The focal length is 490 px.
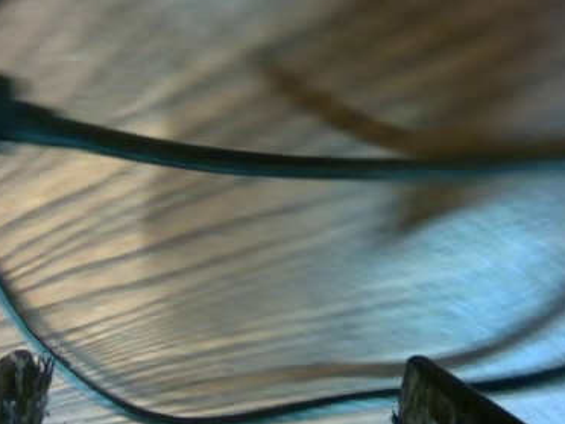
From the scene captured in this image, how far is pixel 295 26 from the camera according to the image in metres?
0.100

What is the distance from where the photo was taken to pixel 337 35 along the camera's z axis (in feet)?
0.327

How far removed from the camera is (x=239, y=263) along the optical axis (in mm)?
132

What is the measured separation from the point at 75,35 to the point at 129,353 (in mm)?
101

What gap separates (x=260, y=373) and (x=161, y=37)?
0.327 ft

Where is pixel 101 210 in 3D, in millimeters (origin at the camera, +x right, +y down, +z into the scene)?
(-51, 0, 134)

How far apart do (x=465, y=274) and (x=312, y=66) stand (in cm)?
5.9

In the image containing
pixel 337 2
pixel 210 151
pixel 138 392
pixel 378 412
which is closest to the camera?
pixel 337 2

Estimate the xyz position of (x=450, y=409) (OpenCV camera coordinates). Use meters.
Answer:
(0.025, 0.029, 0.077)

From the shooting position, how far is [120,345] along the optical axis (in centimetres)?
15.9

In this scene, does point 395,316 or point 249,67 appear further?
point 395,316

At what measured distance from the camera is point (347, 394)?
0.146 m

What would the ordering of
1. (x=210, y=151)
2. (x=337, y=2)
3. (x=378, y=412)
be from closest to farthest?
(x=337, y=2), (x=210, y=151), (x=378, y=412)

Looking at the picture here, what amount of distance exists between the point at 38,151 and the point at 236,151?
0.058 metres

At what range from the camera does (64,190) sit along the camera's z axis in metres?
0.134

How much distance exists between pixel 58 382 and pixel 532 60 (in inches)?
7.06

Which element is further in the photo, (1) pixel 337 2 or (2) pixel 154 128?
(2) pixel 154 128

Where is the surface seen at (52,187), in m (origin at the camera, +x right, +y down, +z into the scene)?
(-0.066, -0.007, 0.134)

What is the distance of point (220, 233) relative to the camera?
129mm

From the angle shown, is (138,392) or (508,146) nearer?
(508,146)

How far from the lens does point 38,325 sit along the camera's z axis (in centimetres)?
16.5

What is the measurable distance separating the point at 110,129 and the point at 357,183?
0.063 metres

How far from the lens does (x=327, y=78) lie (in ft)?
0.341
